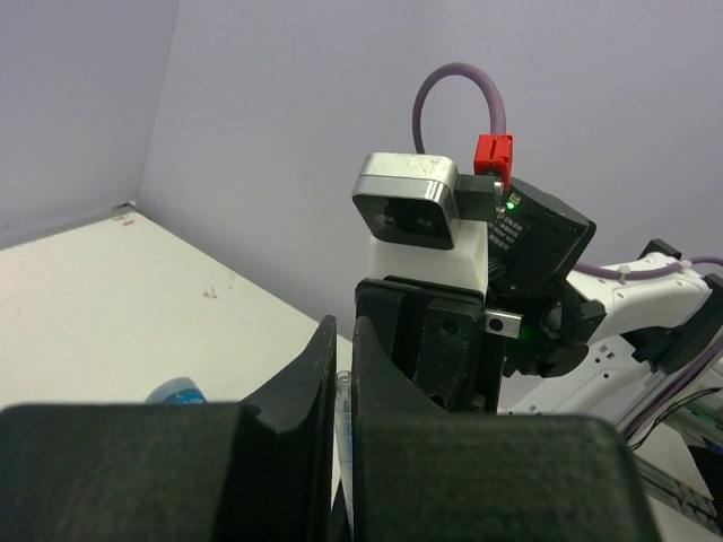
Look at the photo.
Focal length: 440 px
<question>Tell me how far into the scene point (621, 215) sits, measured from the camera. Answer in inches.</question>
<answer>~25.9 inches</answer>
<question>Tell me how far into the scene point (93, 130) sits, measured from the camera. Answer in inches.</question>
<answer>~28.6 inches</answer>
<question>Tell me how far into the scene point (691, 64) sits, measured from the camera. Answer in inches.</question>
<answer>~22.3 inches</answer>
<question>Tell me how far into the scene point (464, 111) sits, measured from the camera. Answer in inches.</question>
<answer>~26.6 inches</answer>
<question>Tell me how far into the scene point (314, 42) sits, measured from the camera. Answer in inches.</question>
<answer>~28.0 inches</answer>
<question>Tell me how far into the scene point (226, 36) sits, measured from the camera. Answer in inches.</question>
<answer>~29.6 inches</answer>
<question>Can you tell how far point (639, 165) is from the camera in inches?</question>
<answer>~24.7 inches</answer>
<question>What is the true 3D distance from point (314, 42) to point (639, 165) in inches?</question>
<answer>~21.0 inches</answer>
